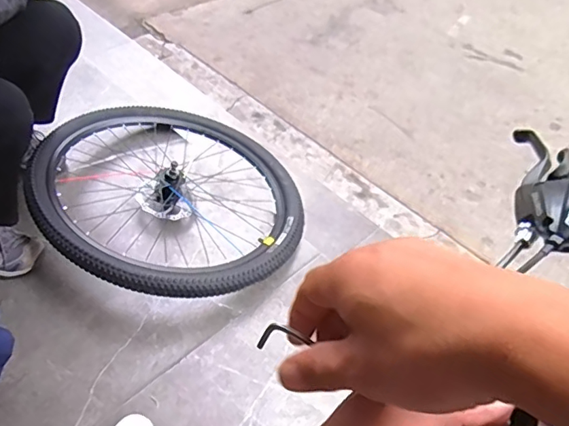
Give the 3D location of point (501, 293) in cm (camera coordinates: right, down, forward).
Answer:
(7.7, 3.0, 20.3)

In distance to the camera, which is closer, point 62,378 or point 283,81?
point 62,378

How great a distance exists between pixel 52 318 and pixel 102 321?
0.107m

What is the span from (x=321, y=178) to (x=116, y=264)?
95.8cm

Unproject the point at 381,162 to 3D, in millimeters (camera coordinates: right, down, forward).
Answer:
(313, -169, 1839)

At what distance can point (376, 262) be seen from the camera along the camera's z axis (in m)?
0.244

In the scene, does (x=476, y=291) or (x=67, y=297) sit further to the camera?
(x=67, y=297)

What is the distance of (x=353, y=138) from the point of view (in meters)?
1.885

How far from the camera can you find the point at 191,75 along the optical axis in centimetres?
196.5

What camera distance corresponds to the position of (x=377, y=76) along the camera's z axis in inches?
84.59

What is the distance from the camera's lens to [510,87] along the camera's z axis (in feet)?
7.345

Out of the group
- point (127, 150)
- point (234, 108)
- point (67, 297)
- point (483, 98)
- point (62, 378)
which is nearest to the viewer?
point (62, 378)

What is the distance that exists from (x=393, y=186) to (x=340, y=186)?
6.69 inches

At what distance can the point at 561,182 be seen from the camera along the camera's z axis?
1.296 ft

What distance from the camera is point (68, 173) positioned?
1.247 meters

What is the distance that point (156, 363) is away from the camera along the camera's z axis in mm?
962

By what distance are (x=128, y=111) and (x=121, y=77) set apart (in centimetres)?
37.6

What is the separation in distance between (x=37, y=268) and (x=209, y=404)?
1.570ft

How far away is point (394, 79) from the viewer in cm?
215.7

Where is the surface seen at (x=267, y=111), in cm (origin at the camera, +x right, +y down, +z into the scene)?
(-7.8, -37.1, 191.9)

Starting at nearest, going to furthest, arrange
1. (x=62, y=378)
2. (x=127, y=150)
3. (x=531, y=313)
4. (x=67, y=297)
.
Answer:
(x=531, y=313), (x=62, y=378), (x=67, y=297), (x=127, y=150)

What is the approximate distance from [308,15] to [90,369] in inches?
74.38

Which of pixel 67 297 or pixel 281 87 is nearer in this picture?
pixel 67 297
